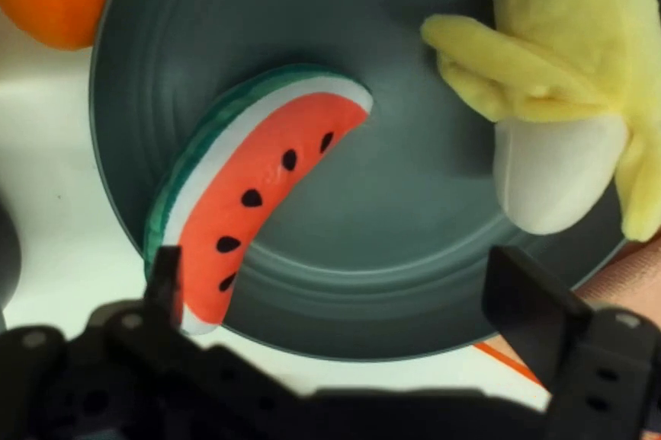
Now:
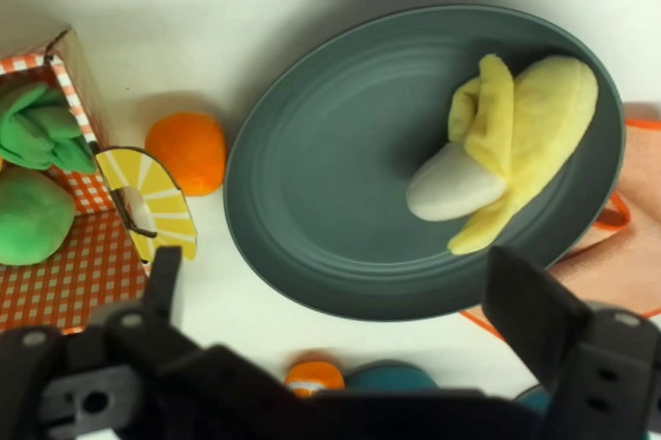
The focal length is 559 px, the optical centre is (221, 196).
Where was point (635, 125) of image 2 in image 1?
out of view
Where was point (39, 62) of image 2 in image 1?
out of view
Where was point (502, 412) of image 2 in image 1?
on the gripper
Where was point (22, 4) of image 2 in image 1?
out of view
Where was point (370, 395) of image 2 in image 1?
on the gripper
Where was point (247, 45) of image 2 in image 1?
out of view
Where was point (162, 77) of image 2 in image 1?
out of view
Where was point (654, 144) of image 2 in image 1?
out of view
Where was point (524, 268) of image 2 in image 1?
on the gripper
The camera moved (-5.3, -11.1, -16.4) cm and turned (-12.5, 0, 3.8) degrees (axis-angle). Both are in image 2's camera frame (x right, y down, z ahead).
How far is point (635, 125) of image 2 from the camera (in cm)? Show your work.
Match in image 1: out of view, so can't triangulate
Estimated depth ≈ 37.1 cm
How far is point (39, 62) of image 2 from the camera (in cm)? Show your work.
Match in image 1: out of view, so can't triangulate
Estimated depth ≈ 24.7 cm
